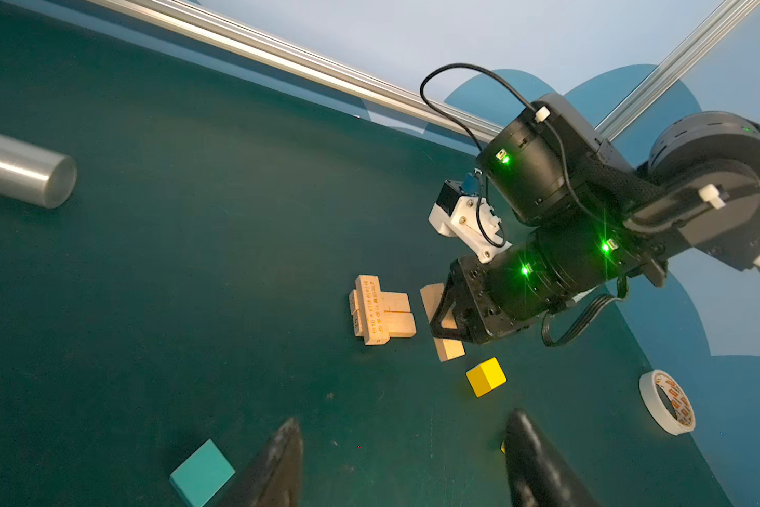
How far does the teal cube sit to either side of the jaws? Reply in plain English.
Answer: Compared with the fingertips, the teal cube sits off to the side by 13.8cm to the left.
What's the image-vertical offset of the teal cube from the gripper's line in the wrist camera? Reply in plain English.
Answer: The TCP, moving up or down in the tool frame to center on the teal cube, needs to go 16.5cm down.
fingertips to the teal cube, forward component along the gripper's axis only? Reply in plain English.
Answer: The teal cube lies ahead of the gripper tips, along the gripper axis, by 8.9cm.
